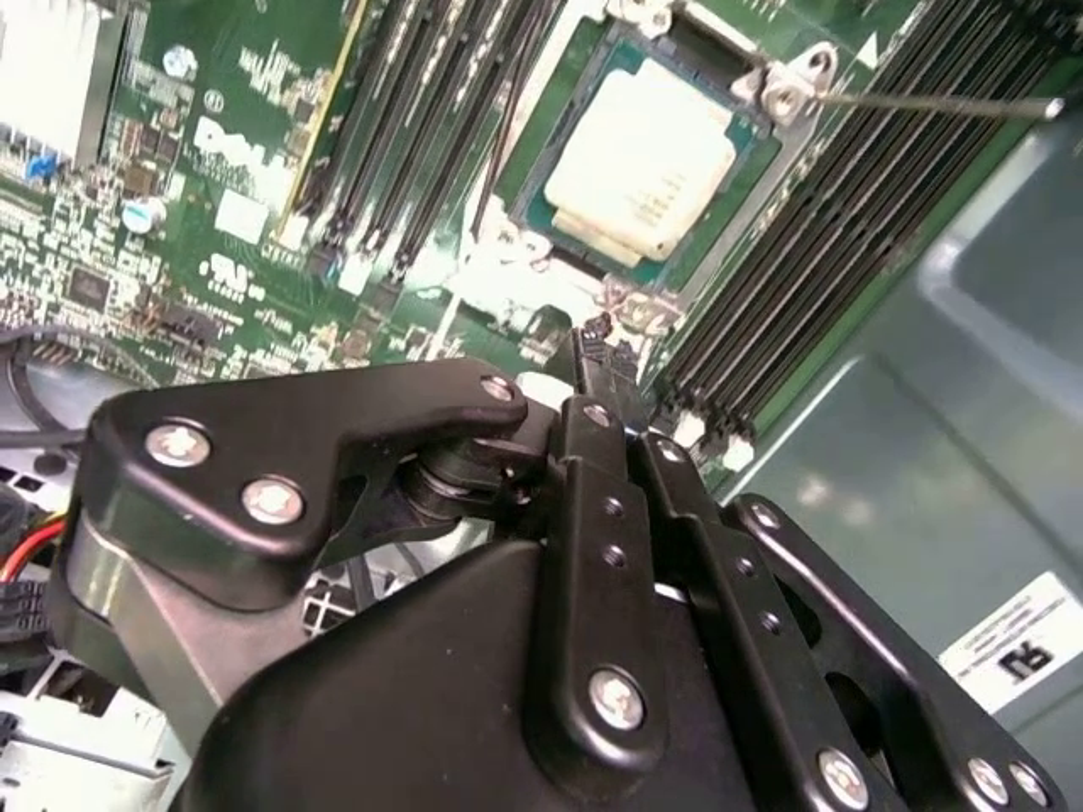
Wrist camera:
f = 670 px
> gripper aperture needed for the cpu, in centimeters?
4.3cm.
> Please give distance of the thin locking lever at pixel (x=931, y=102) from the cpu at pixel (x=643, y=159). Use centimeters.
6.9cm.
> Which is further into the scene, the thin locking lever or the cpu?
The cpu.
